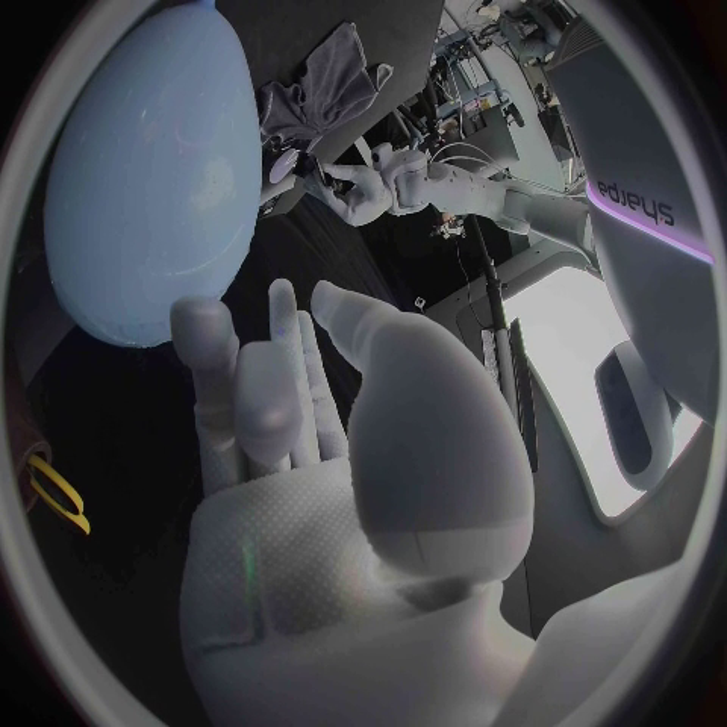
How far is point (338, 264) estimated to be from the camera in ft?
5.96

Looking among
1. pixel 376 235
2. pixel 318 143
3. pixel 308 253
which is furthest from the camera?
pixel 376 235

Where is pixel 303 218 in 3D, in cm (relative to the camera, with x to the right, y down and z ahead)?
(-45.7, -96.6, 150.6)

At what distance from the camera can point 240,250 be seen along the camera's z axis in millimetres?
123

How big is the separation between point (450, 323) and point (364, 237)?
1.68 meters

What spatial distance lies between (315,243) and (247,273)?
85.2 cm

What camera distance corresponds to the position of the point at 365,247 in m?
2.95

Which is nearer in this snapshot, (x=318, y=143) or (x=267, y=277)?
(x=318, y=143)

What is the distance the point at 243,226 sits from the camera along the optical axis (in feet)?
0.37

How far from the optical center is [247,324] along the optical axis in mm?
777

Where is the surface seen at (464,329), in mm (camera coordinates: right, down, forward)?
(1303, -330, 2295)

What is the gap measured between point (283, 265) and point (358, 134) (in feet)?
2.54

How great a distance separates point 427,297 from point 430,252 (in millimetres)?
597

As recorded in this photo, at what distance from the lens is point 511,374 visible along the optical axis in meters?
0.49

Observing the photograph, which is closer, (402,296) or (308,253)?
(308,253)

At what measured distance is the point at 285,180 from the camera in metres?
0.42

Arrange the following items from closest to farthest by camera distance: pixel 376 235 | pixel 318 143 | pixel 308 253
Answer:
pixel 318 143, pixel 308 253, pixel 376 235

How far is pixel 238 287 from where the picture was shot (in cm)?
78.5

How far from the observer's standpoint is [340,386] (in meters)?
1.20

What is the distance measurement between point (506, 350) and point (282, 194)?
0.77 meters

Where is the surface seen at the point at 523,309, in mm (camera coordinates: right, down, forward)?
(1737, -449, 1703)

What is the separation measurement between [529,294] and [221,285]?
2.60 m
